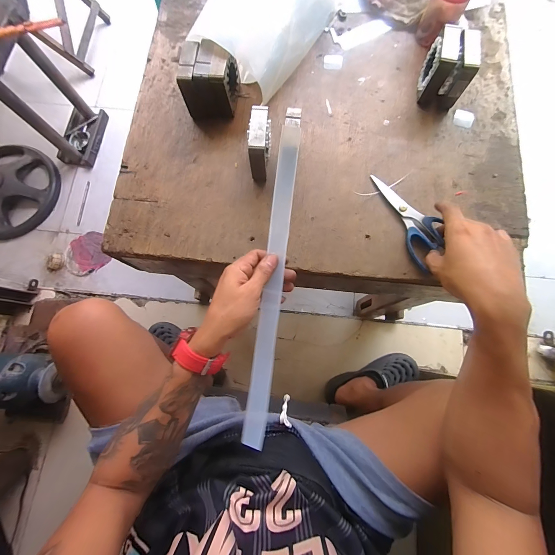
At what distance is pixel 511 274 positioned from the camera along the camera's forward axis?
0.280 meters

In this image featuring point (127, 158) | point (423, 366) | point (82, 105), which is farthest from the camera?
point (82, 105)

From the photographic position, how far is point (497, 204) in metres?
0.427

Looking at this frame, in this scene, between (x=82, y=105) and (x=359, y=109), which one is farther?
(x=82, y=105)

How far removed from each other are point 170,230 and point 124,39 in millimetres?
1569

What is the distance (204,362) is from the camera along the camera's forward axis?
34.1 cm

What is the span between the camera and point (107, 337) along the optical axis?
0.390 metres

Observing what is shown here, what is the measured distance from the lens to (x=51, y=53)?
1131mm

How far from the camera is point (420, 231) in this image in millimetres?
407

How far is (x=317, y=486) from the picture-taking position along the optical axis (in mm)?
378

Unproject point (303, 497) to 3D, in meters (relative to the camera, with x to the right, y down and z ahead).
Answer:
(0.033, 0.280, 0.352)

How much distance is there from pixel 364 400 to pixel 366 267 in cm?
37.3

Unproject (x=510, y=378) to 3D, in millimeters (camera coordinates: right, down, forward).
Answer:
(231, 100, 274)

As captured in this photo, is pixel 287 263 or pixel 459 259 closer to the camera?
pixel 459 259

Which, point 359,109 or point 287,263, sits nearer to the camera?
point 287,263

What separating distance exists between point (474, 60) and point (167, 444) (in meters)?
0.678

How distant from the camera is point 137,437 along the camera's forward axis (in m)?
0.331

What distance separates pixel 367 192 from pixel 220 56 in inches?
11.69

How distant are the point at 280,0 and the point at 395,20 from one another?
0.214 meters

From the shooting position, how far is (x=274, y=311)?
39.0 centimetres

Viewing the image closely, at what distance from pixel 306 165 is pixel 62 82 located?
1.209 meters

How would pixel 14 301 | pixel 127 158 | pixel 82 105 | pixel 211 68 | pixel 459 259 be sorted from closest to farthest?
pixel 459 259 < pixel 211 68 < pixel 127 158 < pixel 14 301 < pixel 82 105

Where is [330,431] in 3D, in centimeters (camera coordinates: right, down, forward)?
(9.3, 26.8, 48.1)
